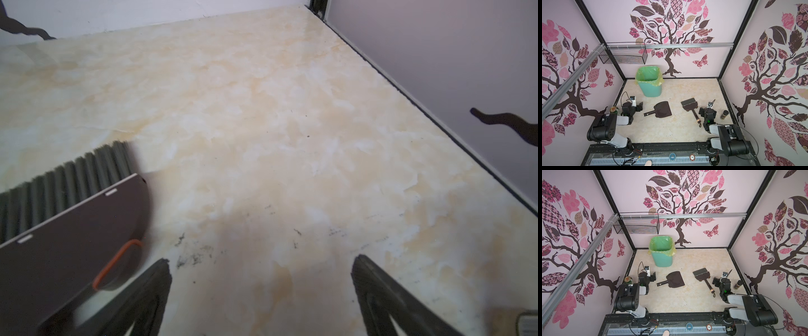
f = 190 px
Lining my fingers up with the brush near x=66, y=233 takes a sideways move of 13.6 centimeters left.
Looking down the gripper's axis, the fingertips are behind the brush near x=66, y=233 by 3.7 centimeters.
